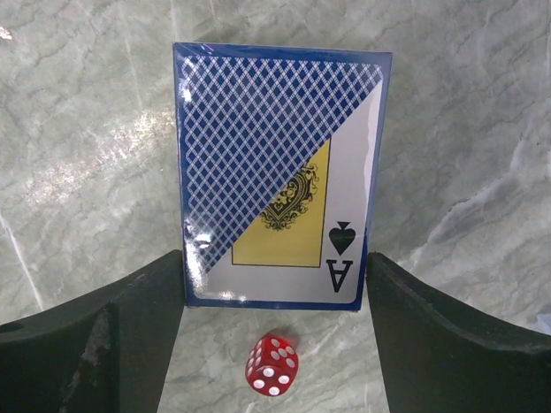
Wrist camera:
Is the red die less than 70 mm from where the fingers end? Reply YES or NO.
YES
